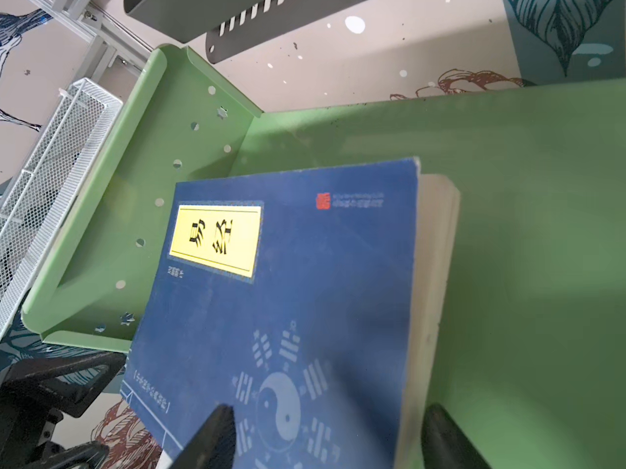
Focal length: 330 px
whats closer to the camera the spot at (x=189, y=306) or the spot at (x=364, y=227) spot at (x=364, y=227)
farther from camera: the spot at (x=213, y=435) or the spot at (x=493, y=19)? spot at (x=493, y=19)
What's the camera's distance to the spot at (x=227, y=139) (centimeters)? 27.7
